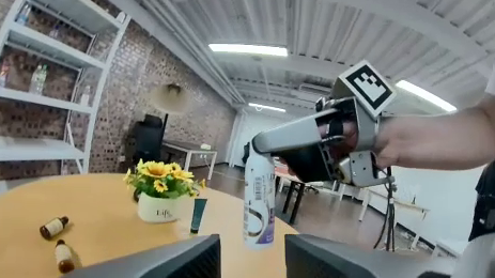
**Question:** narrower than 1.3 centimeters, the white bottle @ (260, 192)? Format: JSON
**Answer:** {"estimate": false}

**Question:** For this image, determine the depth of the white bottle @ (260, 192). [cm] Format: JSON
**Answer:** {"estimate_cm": 17.5}

